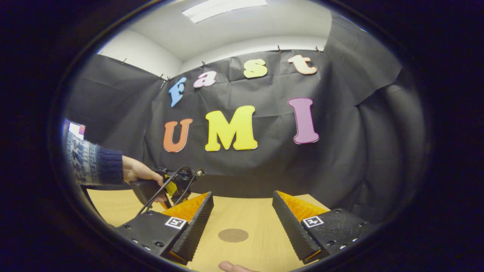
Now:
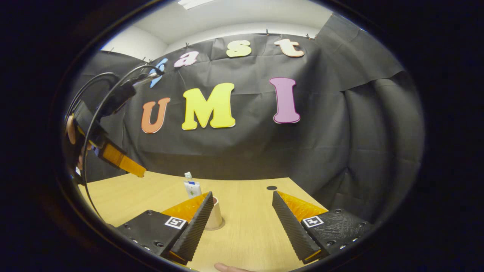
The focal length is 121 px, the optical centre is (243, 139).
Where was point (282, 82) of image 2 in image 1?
[300, 103]
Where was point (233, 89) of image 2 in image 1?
[254, 112]
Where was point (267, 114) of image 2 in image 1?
[288, 135]
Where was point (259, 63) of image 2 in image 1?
[277, 83]
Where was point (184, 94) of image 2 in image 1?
[206, 116]
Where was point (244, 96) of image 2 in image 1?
[264, 118]
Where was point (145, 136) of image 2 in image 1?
[168, 155]
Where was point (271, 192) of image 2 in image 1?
hidden
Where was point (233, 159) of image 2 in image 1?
[256, 179]
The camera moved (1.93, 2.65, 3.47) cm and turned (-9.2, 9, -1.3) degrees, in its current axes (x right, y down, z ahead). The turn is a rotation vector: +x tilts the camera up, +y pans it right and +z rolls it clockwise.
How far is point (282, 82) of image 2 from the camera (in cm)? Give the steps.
Match in image 1: (300, 103)
Lens distortion: too large to triangulate
Estimated depth ≈ 58.7 cm
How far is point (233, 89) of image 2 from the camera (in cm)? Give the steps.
Match in image 1: (254, 112)
Lens distortion: too large to triangulate
Estimated depth ≈ 66.9 cm
